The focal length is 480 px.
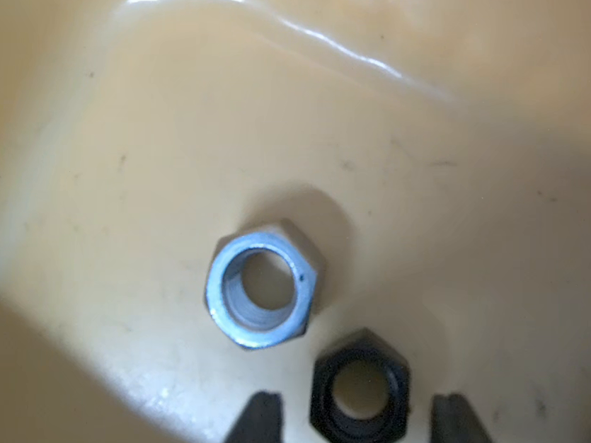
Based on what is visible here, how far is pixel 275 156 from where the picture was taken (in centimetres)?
11.8

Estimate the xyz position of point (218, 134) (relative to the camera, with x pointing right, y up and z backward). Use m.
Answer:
(-0.018, 0.021, -0.120)

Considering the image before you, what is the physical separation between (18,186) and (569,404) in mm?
138

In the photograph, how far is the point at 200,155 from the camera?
121mm

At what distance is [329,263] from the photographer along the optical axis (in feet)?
0.385

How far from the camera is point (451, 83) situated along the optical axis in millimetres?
103

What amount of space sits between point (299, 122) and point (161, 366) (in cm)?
6.5

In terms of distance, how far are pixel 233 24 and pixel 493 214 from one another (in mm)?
76

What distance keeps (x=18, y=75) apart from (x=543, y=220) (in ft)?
0.393

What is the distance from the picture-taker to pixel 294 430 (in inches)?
4.71

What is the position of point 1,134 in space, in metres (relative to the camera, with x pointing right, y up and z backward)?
(-0.065, 0.019, -0.112)

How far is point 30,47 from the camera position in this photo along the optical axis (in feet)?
0.335

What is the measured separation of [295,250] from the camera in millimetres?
105

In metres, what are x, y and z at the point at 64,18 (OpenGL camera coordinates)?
(-0.049, 0.042, -0.104)

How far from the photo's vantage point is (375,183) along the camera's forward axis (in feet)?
0.373

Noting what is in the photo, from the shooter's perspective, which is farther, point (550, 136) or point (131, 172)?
point (131, 172)

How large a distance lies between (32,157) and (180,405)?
0.066 metres

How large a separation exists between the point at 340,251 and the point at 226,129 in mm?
40

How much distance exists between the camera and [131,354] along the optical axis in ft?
0.414

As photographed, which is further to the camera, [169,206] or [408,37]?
[169,206]
